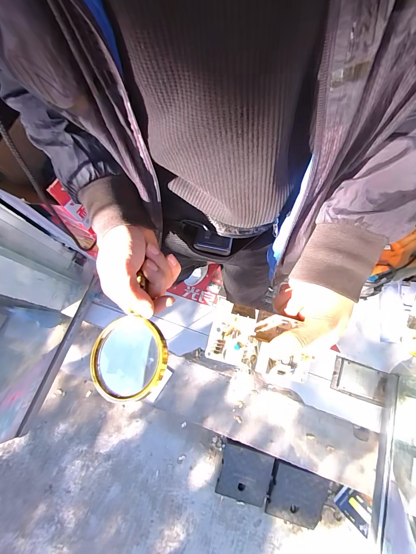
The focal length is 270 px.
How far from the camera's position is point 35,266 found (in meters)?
1.124

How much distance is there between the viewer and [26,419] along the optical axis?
1157 mm

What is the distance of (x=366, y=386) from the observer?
3.957 feet

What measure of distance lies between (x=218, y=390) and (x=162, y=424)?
0.371m

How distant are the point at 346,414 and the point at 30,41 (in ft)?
4.745

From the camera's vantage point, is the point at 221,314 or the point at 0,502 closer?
the point at 221,314

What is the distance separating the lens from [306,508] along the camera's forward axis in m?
1.278

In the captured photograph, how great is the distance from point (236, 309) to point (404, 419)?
1333 mm

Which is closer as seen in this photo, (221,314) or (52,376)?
(221,314)

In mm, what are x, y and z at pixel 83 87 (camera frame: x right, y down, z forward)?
(-97, -147, 212)

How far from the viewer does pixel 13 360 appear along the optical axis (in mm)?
1693

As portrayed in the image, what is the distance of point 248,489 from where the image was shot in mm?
1326

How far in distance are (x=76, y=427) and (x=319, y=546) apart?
1.308m

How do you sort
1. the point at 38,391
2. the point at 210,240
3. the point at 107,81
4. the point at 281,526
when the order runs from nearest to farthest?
the point at 107,81 → the point at 210,240 → the point at 38,391 → the point at 281,526

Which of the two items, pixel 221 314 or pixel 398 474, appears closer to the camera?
pixel 221 314

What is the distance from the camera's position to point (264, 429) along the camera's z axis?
4.307 ft

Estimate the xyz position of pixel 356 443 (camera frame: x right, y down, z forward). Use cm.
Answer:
(70.3, 78.6, 129.1)

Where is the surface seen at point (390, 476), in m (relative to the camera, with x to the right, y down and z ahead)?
(0.684, 0.751, 1.027)

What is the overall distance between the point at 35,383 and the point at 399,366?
1586 mm

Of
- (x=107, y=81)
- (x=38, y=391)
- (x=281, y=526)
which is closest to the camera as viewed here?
(x=107, y=81)

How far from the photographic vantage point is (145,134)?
0.240 m

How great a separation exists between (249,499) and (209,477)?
21.3cm

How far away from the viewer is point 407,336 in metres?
1.030
